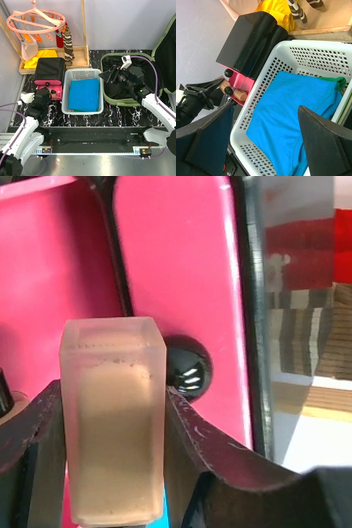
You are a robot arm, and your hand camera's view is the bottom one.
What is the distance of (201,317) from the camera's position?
0.172 meters

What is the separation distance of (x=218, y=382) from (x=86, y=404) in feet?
0.253

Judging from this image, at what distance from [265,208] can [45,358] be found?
0.423 ft

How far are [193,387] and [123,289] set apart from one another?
2.18 inches

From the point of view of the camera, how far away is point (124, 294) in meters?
0.185

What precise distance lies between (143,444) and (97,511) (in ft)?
0.094

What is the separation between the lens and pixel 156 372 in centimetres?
12.4

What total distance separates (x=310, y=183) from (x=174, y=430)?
17.7cm

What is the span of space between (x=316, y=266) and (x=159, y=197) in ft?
0.462

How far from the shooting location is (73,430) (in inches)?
4.85

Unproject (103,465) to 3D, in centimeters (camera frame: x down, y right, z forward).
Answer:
(3.6, -2.3, 12.8)

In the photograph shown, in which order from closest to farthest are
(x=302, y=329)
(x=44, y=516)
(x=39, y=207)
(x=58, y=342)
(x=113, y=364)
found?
(x=44, y=516) < (x=113, y=364) < (x=39, y=207) < (x=58, y=342) < (x=302, y=329)

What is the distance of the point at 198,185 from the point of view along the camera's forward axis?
148 mm

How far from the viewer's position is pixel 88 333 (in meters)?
0.127

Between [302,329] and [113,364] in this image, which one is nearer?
[113,364]

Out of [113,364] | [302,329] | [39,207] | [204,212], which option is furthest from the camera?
[302,329]

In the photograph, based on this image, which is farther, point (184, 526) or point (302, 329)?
point (302, 329)

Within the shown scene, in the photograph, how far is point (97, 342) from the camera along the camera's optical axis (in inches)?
4.78

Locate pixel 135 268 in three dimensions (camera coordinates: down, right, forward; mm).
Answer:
(-36, -18, 175)

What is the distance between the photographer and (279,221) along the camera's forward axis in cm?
17.6

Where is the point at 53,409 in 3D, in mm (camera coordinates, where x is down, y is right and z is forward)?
(16, -34, 110)

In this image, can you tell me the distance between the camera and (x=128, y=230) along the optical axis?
16.8cm

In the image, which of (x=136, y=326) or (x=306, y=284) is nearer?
(x=136, y=326)
